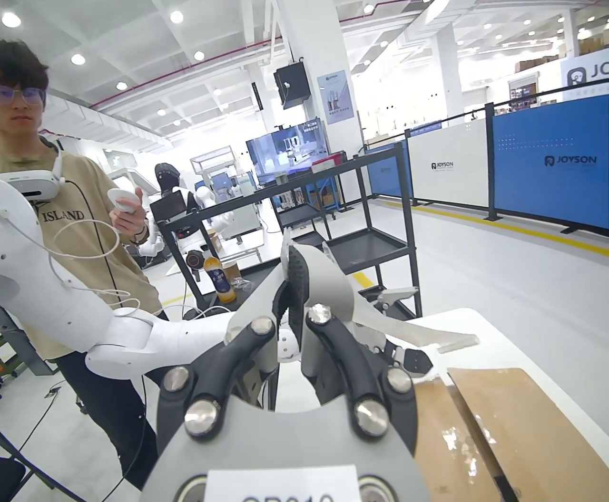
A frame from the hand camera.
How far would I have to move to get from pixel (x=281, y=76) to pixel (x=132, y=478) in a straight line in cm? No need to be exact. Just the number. 448
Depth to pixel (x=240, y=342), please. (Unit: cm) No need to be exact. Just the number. 8
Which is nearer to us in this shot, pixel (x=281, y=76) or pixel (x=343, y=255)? pixel (x=343, y=255)
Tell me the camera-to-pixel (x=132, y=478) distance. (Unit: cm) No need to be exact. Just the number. 61
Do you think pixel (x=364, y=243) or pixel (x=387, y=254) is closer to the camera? pixel (x=387, y=254)
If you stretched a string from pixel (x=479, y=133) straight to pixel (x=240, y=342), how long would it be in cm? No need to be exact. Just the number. 278
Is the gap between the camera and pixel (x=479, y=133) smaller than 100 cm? no
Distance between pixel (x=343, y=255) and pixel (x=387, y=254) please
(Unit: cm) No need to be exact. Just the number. 17
